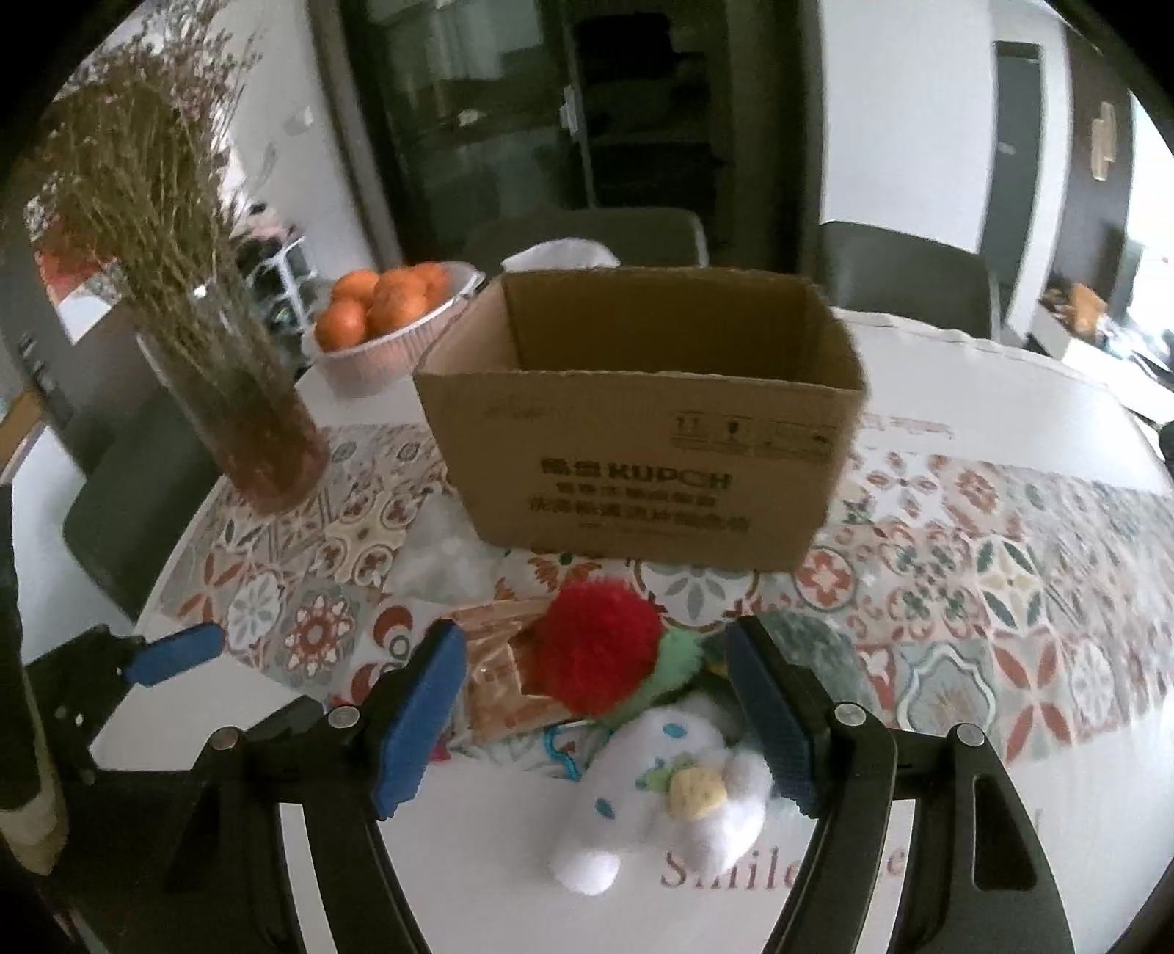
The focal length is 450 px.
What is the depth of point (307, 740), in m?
0.064
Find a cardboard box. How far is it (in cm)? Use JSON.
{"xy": [674, 415], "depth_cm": 20.6}
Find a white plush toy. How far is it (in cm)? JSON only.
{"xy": [666, 783], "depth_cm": 17.3}
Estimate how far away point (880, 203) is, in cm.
94.1
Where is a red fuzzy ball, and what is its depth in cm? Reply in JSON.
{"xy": [596, 634], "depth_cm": 21.6}
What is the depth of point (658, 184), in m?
1.265
